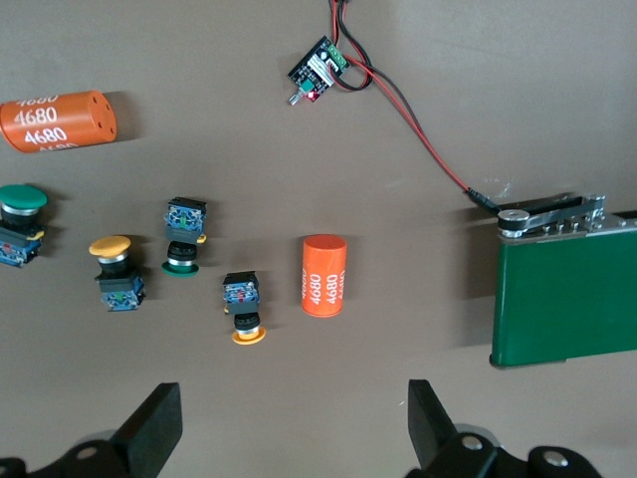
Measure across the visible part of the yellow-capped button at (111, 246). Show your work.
Actual size ≈ 3.8 cm
Endpoints: (90, 246), (128, 246)
Size in pixels = 128 - 90 = 38 px
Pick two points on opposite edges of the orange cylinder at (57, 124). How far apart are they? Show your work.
Actual size ≈ 4.4 cm
Endpoints: (53, 96), (61, 148)
Size in pixels = sqrt((61 - 53)^2 + (148 - 96)^2) = 53 px
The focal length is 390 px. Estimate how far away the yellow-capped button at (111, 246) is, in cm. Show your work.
Depth = focal length * actual size / size in pixels = 390 * 3.8 / 38 = 39.0 cm
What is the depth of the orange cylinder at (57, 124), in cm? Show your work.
Depth = focal length * actual size / size in pixels = 390 * 4.4 / 53 = 32.4 cm
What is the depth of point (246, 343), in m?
0.437
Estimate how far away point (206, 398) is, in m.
0.506
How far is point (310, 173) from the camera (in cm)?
40.5
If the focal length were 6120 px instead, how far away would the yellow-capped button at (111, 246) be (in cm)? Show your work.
Depth = focal length * actual size / size in pixels = 6120 * 3.8 / 38 = 612.0 cm
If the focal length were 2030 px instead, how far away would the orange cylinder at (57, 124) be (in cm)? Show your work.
Depth = focal length * actual size / size in pixels = 2030 * 4.4 / 53 = 168.5 cm
